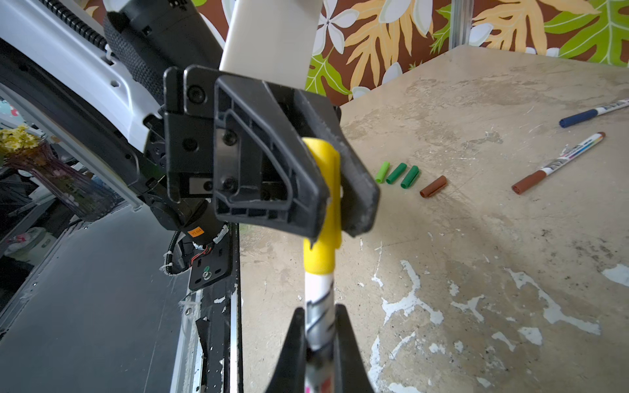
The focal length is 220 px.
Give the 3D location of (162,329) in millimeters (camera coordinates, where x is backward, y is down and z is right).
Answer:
(-327, 186, -224)

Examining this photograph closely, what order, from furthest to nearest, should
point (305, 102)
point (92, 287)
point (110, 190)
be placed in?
point (110, 190) > point (92, 287) > point (305, 102)

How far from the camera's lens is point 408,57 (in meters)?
0.656

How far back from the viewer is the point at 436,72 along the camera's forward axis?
0.564 meters

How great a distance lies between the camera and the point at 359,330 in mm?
242

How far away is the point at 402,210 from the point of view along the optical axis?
12.81 inches

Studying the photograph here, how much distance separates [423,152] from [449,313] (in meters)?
0.253

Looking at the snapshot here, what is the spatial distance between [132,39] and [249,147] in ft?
0.415

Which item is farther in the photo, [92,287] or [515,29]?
[515,29]

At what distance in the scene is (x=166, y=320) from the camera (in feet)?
1.094

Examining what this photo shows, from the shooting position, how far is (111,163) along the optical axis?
287mm

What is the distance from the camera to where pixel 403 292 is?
25.1cm

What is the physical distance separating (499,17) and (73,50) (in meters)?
0.812

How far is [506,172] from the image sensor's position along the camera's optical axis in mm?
308

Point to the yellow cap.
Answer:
(321, 251)

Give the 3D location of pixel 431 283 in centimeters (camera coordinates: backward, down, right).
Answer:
(-24.9, 9.3, 13.2)

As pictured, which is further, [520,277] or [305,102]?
[520,277]

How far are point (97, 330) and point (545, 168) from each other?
70.5 cm
